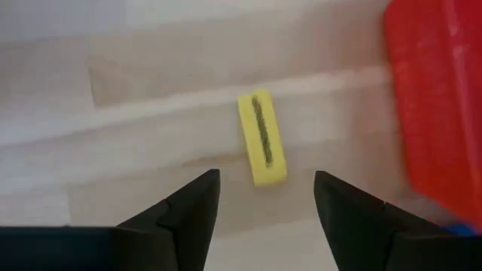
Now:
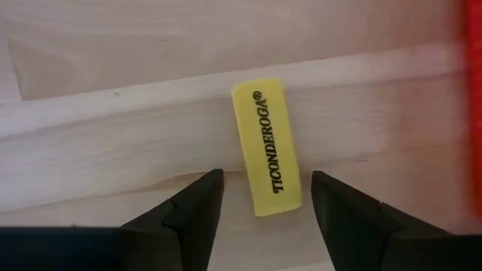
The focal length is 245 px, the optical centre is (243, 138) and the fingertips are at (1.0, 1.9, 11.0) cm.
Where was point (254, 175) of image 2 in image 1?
[253, 157]
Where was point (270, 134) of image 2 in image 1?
[264, 128]
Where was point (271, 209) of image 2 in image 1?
[265, 181]
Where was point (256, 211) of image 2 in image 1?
[255, 182]
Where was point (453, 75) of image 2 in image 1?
[385, 86]
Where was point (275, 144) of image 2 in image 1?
[267, 135]
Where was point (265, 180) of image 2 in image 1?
[261, 160]
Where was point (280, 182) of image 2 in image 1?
[271, 159]
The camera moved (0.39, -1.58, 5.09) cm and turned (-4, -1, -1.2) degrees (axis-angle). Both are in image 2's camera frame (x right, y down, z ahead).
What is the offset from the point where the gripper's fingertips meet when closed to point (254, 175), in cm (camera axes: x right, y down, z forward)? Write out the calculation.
Match in image 1: (253, 157)
Lens distortion: small
With the camera's turn undone = (253, 157) rotated by (4, 1, 1.2) degrees = (257, 140)
Shift in y = 140 − 175 = -35 px
Pixels from centre = 140 − 138 = 2 px
Depth = (focal length × move down − pixels from centre × move ahead) / shift = (245 × (-1.58) − 2 × 5.09) / (-35) = (-387.1 − 10.18) / (-35) = -397.28 / (-35) = 11.4 cm
Right of the camera = (x − centre x) × depth / focal length = (254 − 243) × 11.4 / 245 = 0.5 cm
Down from the camera = (y − centre y) × depth / focal length = (175 − 138) × 11.4 / 245 = 1.7 cm
Offset = (right, down, depth) − fingertips = (0.5, 1.7, 11.4) − (1.0, 1.9, 11.0) = (-0.5, -0.2, 0.4) cm
If I closed now, would that point be between the fingertips? yes
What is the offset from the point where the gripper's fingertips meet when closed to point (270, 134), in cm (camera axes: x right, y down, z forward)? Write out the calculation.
Match in image 1: (264, 128)
Lens distortion: small
With the camera's turn undone = (264, 128) rotated by (4, 1, 1.2) degrees = (269, 111)
Shift in y = 111 − 134 = -23 px
Pixels from centre = 111 − 138 = -27 px
Depth = (focal length × move down − pixels from centre × move ahead) / shift = (245 × (-1.58) − (-27) × 5.09) / (-23) = (-387.1 − (-137.43)) / (-23) = -249.67 / (-23) = 10.9 cm
Right of the camera = (x − centre x) × depth / focal length = (270 − 243) × 10.9 / 245 = 1.2 cm
Down from the camera = (y − centre y) × depth / focal length = (134 − 138) × 10.9 / 245 = -0.2 cm
Offset = (right, down, depth) − fingertips = (1.2, -0.2, 10.9) − (1.0, 1.9, 11.0) = (0.2, -2.1, -0.1) cm
If I closed now, would that point be between the fingertips? no
